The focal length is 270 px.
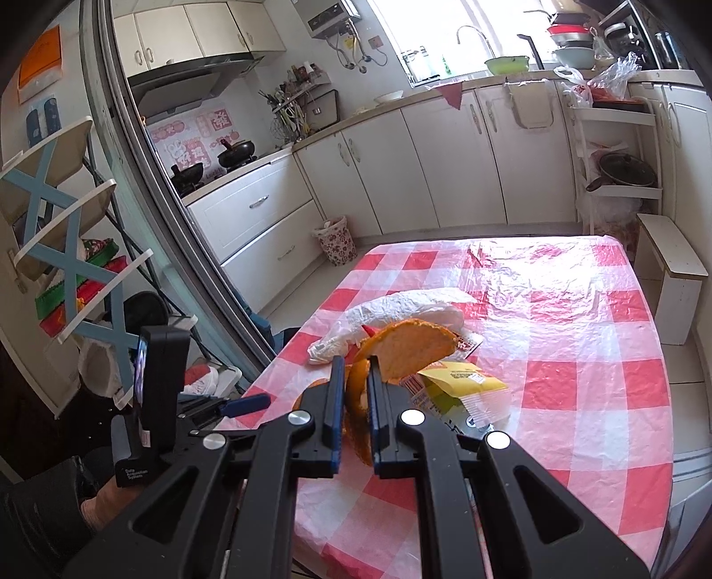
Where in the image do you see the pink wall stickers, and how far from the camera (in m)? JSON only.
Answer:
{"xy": [193, 140], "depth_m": 1.390}

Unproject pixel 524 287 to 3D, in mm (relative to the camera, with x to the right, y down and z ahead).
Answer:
(224, -15, 311)

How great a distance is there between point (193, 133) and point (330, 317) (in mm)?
1842

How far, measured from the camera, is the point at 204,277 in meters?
0.586

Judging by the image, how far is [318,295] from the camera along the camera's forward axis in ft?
4.736

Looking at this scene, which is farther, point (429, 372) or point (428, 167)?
point (428, 167)

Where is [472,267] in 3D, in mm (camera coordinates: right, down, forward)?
(181, -48, 392)

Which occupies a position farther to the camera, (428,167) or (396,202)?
(396,202)

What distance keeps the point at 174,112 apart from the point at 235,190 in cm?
94.4

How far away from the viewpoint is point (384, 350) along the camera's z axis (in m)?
0.129

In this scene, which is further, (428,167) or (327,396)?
(428,167)

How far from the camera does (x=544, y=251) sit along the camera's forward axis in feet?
1.132

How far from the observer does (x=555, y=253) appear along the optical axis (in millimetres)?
331

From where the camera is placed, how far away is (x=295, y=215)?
60.47 inches

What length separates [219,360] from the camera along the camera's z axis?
58.6cm

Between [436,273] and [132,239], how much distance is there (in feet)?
1.952

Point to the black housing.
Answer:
(133, 474)

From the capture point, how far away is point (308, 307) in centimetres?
138.8

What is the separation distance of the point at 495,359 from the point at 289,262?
140.5 centimetres
